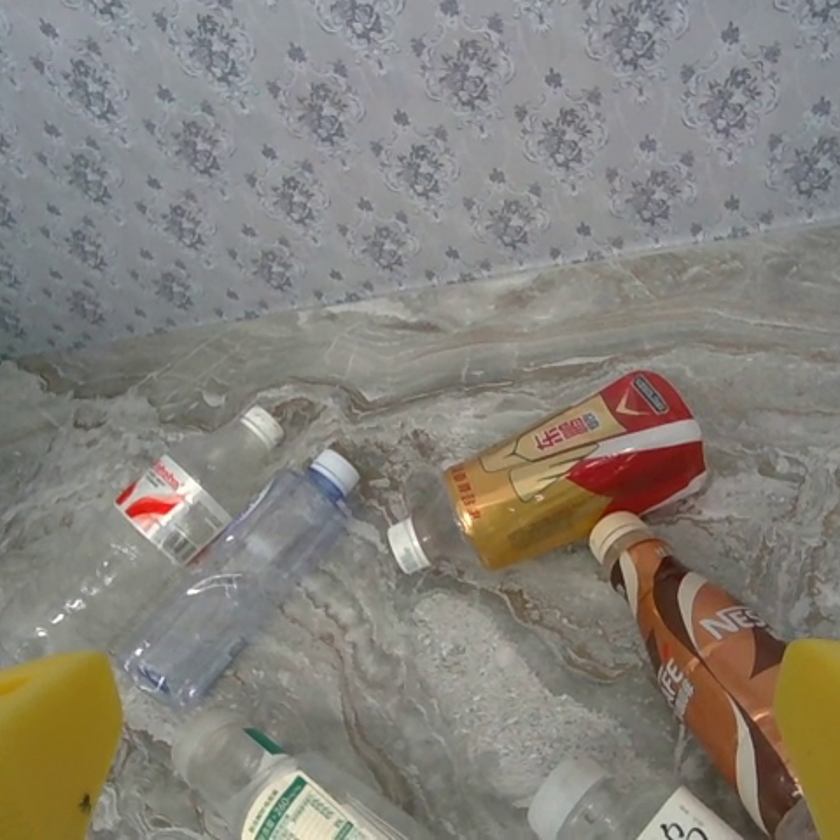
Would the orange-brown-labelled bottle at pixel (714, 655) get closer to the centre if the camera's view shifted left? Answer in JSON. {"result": "no"}
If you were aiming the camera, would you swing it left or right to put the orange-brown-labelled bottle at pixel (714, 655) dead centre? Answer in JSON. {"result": "right"}
